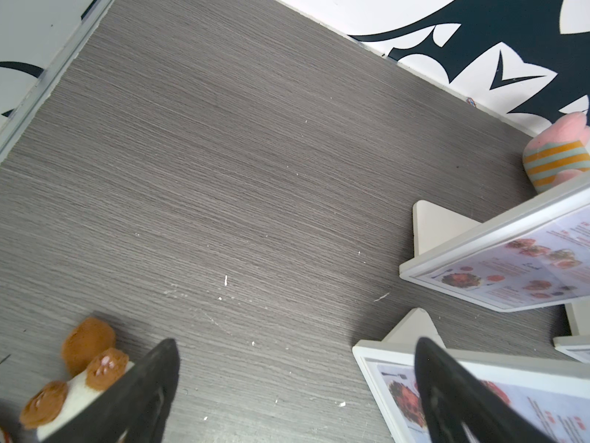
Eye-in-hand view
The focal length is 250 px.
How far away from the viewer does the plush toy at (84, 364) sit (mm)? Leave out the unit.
209
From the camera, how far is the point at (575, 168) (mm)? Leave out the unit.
342
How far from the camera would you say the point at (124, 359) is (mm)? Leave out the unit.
205
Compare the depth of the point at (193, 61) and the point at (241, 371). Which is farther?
point at (193, 61)
